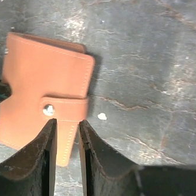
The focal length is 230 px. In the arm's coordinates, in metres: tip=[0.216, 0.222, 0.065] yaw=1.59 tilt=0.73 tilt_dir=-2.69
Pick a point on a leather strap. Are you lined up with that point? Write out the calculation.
Leather strap: pixel (67, 141)
Going straight down, the gripper lands at: (85, 107)
Gap right in the picture ≈ -0.017 m
Gap up in the picture ≈ -0.032 m
Picture right, in the arm's axes = (cos(yaw), sin(yaw)) = (cos(1.59), sin(1.59)) = (-0.019, 1.000)
Picture up, in the arm's axes = (-sin(yaw), cos(yaw)) = (-1.000, -0.019)
Move = gap right · picture right + gap up · picture up = -0.017 · (-0.019, 1.000) + (-0.032) · (-1.000, -0.019) = (0.032, -0.016) m
New position = tip + move = (0.216, 0.222) + (0.032, -0.016) = (0.248, 0.206) m
Length of the move = √(0.032² + (-0.016)²) = 0.036 m
Lined up (within 0.02 m)? 0.036 ≥ 0.02, so no
